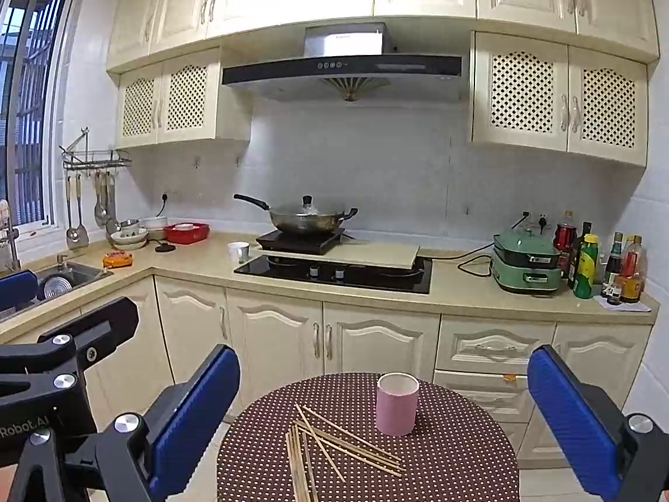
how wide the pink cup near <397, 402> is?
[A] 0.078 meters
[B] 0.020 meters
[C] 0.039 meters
A
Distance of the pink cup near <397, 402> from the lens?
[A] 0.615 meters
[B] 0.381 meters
A
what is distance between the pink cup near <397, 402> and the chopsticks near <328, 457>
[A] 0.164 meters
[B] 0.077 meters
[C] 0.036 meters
A
